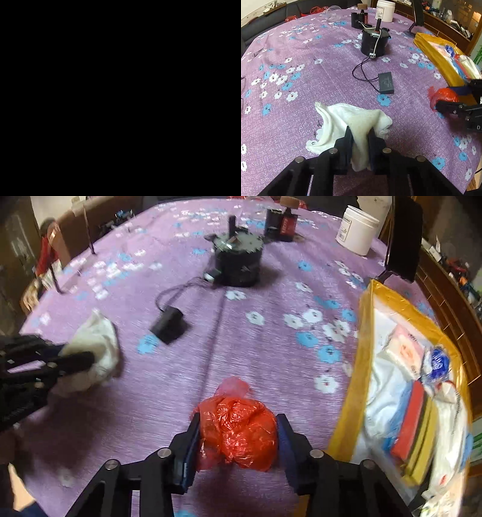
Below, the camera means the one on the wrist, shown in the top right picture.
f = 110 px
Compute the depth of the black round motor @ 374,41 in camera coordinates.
about 20.1 centimeters
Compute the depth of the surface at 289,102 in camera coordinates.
about 14.9 centimeters
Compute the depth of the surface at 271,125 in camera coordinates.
about 12.2 centimeters
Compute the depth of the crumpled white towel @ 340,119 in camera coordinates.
about 13.2 centimeters
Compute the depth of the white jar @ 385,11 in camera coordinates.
about 37.2 centimeters
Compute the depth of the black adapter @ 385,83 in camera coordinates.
about 16.7 centimeters
